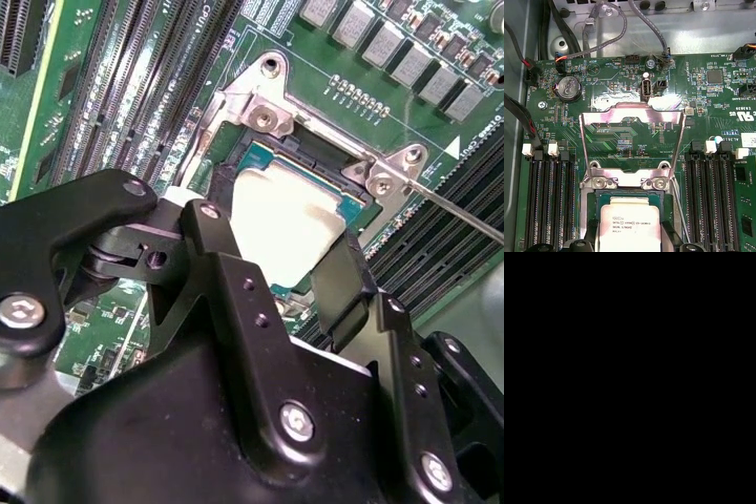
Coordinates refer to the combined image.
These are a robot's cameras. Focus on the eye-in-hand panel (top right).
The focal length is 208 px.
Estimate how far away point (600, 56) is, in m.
0.20
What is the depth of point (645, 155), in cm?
16.6
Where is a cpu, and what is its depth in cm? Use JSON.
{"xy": [631, 225], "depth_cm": 14.9}
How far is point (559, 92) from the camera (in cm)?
17.8
